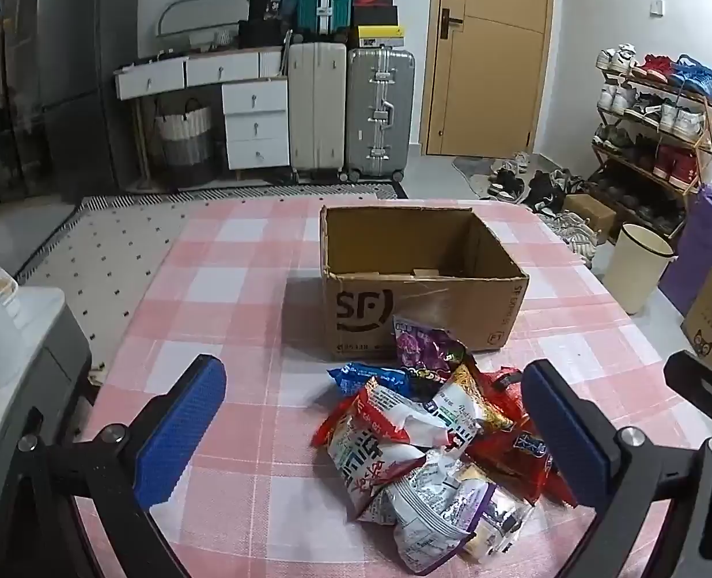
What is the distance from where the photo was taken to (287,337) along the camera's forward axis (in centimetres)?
46.4

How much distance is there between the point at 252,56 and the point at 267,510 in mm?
2205

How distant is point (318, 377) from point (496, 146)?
3098 mm

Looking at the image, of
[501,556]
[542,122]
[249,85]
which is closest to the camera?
[501,556]

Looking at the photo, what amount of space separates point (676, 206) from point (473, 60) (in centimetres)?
198.4

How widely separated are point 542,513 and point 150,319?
1.844 ft

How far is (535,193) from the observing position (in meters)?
2.16

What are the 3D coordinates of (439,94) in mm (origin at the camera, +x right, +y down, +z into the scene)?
(686, -1621, 2600)

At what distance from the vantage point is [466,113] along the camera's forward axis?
268.9cm

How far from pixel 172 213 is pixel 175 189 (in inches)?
15.53

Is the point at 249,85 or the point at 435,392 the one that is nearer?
the point at 435,392

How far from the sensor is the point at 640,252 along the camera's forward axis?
4.203 feet

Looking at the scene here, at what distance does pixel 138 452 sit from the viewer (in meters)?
0.07

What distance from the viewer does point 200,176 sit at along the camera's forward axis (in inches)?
88.94

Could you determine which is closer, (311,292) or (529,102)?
(311,292)

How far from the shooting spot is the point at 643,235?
4.641ft

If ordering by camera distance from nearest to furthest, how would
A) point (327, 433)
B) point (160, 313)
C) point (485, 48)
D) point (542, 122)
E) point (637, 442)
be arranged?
point (637, 442), point (327, 433), point (160, 313), point (485, 48), point (542, 122)

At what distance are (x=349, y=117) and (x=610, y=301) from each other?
1.83 meters

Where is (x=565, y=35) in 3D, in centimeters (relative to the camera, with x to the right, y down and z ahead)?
(196.2, -236.0, 226.7)

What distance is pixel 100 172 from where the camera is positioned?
7.030 feet

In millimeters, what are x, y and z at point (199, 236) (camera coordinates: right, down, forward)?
(-318, -102, 667)

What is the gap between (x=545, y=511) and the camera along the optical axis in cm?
26.9
